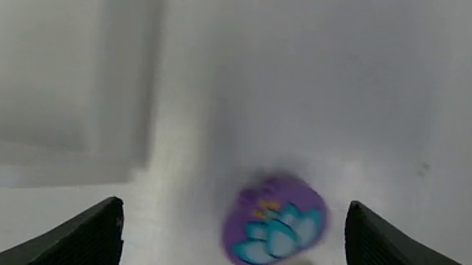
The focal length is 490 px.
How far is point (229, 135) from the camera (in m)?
0.30
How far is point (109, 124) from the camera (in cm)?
25.4
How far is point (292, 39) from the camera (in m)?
0.29
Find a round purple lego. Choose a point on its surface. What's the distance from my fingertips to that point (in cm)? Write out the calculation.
Where the fingertips would meet: pixel (232, 210), depth ~ 14.9 cm
Round purple lego: pixel (276, 221), depth ~ 27.0 cm
Forward = object depth - fingertip depth = 27.0 - 14.9 = 12.1 cm
Right of the fingertips ~ 2.0 cm
Down from the fingertips ~ 2.0 cm
Straight-line distance = sqrt(forward**2 + right**2 + down**2) = sqrt(12.1**2 + 2.0**2 + 2.0**2) = 12.4 cm
